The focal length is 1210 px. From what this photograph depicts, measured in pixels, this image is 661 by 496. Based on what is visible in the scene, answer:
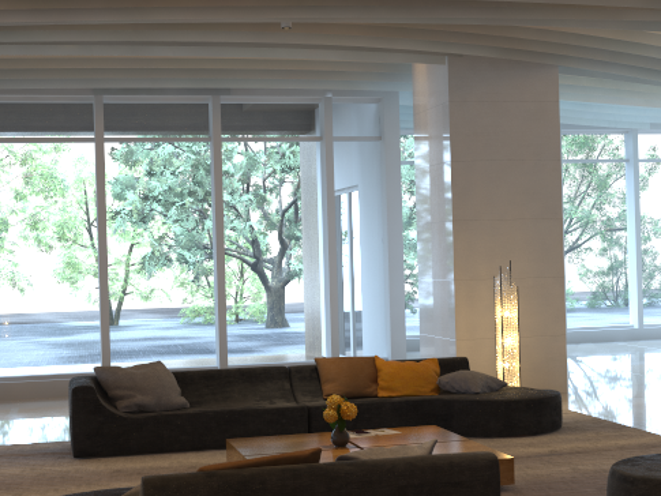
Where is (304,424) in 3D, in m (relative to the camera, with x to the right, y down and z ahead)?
(-0.21, 1.44, 9.84)

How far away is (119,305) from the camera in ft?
47.4

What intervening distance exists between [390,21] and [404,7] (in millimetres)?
252

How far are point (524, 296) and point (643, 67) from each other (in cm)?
329

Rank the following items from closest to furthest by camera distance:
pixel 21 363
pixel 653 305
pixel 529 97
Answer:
1. pixel 529 97
2. pixel 21 363
3. pixel 653 305

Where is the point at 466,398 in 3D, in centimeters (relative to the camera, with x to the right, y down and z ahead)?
(113, 125, 997)

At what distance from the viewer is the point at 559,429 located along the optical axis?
33.4ft

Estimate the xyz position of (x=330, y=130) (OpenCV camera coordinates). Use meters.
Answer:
(0.00, -1.45, 14.84)

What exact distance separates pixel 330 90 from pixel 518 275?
3.63 metres

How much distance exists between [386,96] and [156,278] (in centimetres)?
361

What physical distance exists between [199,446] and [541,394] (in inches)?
113

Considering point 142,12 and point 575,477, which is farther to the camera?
point 142,12

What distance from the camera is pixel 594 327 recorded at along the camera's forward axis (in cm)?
1995

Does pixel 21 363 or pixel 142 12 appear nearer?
pixel 142 12

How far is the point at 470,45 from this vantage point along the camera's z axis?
39.3 feet

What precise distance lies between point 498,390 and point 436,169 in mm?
3224

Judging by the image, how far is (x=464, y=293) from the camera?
41.4 feet

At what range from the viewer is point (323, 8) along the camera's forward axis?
9.92 m

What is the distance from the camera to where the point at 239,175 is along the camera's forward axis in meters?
14.8

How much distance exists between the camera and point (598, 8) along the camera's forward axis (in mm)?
10317

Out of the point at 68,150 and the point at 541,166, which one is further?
the point at 68,150

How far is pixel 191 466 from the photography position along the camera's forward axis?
8.95m

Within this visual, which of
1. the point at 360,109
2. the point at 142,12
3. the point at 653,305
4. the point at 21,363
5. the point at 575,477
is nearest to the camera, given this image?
the point at 575,477
